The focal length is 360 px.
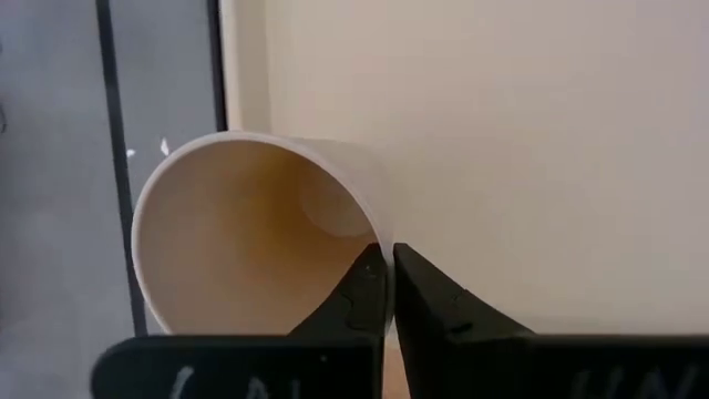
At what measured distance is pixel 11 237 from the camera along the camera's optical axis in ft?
1.22

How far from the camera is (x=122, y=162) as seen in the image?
12.12 inches

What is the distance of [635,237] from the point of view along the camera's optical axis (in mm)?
189

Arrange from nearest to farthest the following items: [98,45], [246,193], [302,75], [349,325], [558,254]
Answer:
1. [349,325]
2. [246,193]
3. [558,254]
4. [302,75]
5. [98,45]

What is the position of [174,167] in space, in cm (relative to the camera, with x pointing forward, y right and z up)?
(10.5, -5.4, 1.0)

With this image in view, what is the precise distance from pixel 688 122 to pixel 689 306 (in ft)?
0.31

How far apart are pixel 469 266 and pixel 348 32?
0.543 feet

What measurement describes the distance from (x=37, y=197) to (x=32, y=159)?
0.125 ft

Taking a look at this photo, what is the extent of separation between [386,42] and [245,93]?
96 millimetres

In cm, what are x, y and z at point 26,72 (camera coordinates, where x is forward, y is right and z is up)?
(33.6, -31.4, 12.3)

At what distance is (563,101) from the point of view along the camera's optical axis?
0.19 meters

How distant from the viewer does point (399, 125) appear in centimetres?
22.4

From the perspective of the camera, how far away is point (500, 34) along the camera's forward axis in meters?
0.20

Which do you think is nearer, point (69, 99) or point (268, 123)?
point (268, 123)

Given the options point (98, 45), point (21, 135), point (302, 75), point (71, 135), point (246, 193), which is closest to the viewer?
point (246, 193)

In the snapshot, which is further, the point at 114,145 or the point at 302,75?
the point at 114,145

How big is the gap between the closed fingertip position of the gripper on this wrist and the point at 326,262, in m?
0.07

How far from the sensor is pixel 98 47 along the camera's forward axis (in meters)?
0.30

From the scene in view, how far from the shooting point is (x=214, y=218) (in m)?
0.13

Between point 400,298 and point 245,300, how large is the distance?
2.80 inches

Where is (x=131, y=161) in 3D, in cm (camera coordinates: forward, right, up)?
(30.4, -19.3, 3.6)

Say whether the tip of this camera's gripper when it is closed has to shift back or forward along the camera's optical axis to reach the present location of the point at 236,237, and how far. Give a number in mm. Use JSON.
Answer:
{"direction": "forward", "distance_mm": 36}

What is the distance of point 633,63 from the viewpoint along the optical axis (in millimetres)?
182

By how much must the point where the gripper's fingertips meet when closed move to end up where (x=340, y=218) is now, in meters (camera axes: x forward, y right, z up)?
(0.075, -0.019, 0.011)

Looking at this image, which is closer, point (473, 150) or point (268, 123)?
point (473, 150)

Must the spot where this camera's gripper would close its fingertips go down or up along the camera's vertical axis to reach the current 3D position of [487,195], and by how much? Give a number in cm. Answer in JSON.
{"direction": "up", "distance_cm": 2.3}

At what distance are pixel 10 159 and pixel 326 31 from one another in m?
0.36
